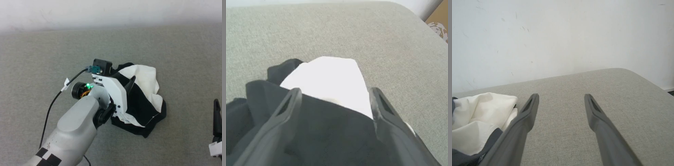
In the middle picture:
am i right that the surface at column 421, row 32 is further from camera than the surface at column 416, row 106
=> yes
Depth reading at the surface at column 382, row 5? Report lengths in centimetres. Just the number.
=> 47.7
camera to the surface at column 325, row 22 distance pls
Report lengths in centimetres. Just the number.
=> 33.6
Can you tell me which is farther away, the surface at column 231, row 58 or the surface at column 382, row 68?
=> surface at column 382, row 68
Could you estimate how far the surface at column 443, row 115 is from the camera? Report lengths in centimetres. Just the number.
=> 29.8
